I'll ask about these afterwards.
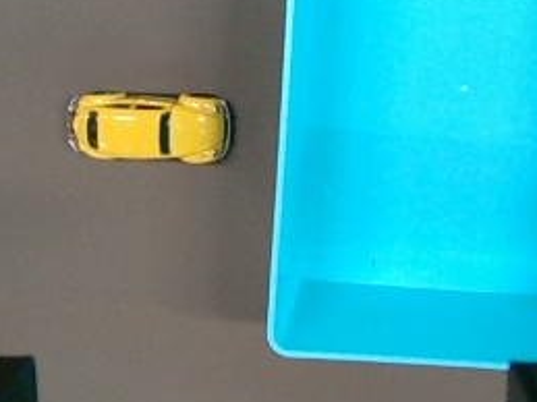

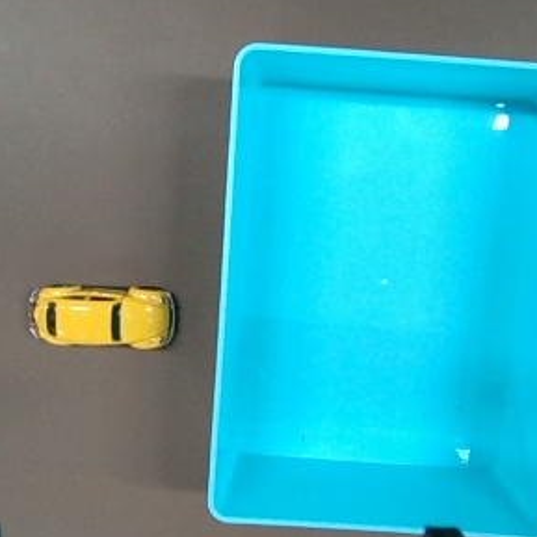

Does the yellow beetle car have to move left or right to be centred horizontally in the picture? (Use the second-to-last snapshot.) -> right
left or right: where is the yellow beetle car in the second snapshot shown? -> left
